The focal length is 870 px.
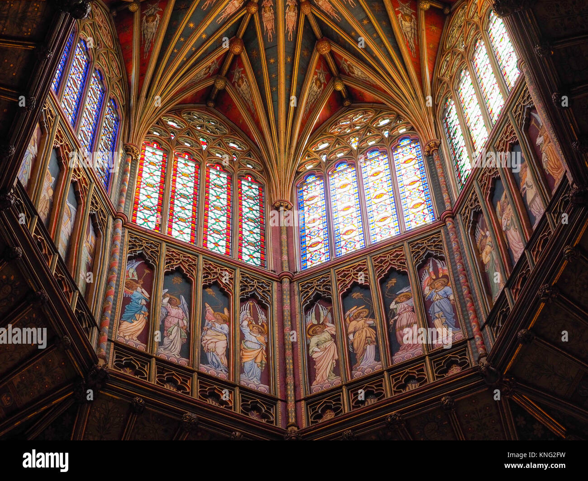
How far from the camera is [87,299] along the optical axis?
1803 centimetres

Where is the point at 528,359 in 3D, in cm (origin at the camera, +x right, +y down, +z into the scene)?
(444, 225, 1644)

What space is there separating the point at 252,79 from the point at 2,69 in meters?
13.2

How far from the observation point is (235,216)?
23891 mm

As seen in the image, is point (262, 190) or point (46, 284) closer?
point (46, 284)

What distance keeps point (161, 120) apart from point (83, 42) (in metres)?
4.09

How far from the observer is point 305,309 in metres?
21.3

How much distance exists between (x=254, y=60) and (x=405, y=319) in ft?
35.1

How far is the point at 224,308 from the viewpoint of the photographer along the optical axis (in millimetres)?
20625

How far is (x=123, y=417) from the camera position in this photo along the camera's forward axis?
54.7ft

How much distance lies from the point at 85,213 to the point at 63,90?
299 centimetres

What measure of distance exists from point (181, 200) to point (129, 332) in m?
5.70

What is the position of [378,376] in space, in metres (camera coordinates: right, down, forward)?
(1.83, 2.93, 18.75)

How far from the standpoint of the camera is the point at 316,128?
88.7 ft

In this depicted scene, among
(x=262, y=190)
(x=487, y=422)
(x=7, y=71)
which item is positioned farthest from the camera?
(x=262, y=190)

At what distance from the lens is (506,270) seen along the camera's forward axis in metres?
17.9

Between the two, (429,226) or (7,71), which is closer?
(7,71)

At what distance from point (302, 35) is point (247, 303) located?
9350mm

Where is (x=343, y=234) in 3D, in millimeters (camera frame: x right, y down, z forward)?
(1306, -168, 23156)

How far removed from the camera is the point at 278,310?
69.9ft

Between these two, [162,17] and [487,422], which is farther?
[162,17]

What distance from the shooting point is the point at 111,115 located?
23.2 meters

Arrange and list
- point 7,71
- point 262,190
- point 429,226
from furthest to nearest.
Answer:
1. point 262,190
2. point 429,226
3. point 7,71
